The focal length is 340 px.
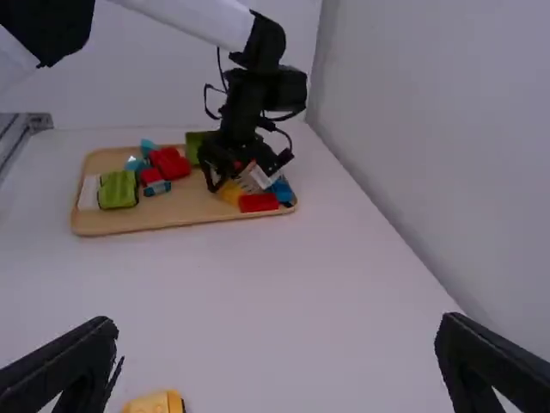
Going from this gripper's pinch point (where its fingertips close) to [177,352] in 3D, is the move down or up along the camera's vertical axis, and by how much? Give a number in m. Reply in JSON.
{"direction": "down", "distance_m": 0.127}

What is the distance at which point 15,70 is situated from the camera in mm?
322

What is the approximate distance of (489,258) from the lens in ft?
1.488

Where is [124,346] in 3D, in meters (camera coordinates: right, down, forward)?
(-0.173, 0.155, 0.381)

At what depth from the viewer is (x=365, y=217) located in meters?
0.624

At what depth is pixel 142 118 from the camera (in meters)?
0.822

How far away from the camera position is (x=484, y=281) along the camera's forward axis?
18.24 inches

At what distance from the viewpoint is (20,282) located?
17.07 inches

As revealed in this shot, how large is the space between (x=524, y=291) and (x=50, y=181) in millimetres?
761

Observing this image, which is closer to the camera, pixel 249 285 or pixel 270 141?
pixel 249 285

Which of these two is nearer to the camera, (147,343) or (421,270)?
(147,343)

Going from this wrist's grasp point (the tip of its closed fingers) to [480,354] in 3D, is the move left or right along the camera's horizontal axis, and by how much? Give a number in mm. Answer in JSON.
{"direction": "right", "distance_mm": 45}

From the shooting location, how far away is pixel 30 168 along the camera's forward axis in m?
0.638

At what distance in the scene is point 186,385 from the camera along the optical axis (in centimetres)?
35.5

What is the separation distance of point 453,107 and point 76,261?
585 millimetres

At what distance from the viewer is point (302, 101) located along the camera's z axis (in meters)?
0.556

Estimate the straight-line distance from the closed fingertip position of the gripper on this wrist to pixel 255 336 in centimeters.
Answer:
33.5

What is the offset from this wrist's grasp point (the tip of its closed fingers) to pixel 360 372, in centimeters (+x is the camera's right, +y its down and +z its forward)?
(9.6, 15.1, 28.9)

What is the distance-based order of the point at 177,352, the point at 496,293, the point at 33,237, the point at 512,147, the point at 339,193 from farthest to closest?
1. the point at 339,193
2. the point at 33,237
3. the point at 496,293
4. the point at 512,147
5. the point at 177,352

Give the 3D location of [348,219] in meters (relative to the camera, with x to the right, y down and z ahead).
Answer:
(0.131, 0.017, 0.611)

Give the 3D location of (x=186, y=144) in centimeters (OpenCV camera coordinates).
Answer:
(-18.3, -13.3, 68.5)

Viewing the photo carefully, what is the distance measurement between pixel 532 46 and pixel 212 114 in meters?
0.665

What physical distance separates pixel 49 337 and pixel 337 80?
0.736m

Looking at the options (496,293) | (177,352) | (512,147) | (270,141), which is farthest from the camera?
(270,141)

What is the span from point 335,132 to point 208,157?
15.42 inches

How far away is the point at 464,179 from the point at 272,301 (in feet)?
1.061

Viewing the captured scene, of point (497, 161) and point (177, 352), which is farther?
point (497, 161)
